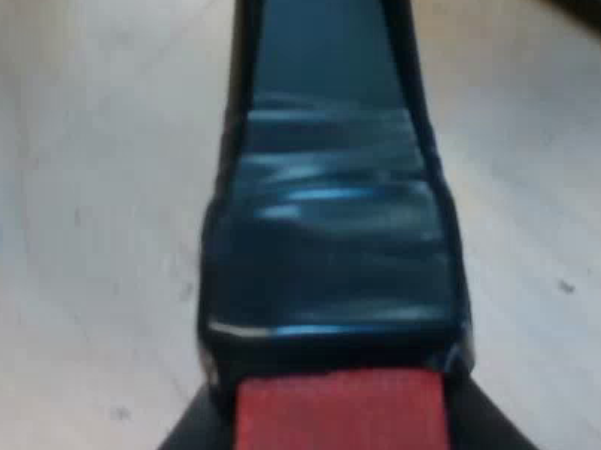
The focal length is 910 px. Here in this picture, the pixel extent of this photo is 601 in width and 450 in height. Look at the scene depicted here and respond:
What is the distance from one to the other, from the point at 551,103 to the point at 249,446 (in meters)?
0.234

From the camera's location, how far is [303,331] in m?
0.085

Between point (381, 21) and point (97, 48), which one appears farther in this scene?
point (97, 48)

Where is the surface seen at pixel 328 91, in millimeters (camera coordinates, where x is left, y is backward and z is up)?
(-3, -97, 14)

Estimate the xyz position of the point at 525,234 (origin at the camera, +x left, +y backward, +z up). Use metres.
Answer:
(-0.067, -0.272, -0.003)

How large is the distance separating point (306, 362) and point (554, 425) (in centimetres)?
18.1

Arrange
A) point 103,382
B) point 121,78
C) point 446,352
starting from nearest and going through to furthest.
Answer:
point 446,352, point 103,382, point 121,78

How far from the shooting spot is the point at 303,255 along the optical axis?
0.089 metres

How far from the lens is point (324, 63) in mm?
98

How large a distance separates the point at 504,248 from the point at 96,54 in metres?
0.144

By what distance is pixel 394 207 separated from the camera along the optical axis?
0.091 metres

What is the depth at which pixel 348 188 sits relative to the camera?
9.2 cm

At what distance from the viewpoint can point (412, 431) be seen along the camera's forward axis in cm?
8.2

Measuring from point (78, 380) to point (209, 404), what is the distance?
170 millimetres

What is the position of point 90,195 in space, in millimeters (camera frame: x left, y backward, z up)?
(63, -275, 9)

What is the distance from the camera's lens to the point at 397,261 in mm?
88

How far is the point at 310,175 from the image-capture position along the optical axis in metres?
0.093

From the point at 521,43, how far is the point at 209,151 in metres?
0.109

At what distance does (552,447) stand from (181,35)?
17.2cm

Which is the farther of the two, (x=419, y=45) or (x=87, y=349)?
(x=419, y=45)

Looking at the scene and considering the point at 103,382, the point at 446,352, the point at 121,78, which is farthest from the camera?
the point at 121,78

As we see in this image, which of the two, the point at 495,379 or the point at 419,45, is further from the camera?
the point at 419,45

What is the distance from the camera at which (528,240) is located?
0.271 metres
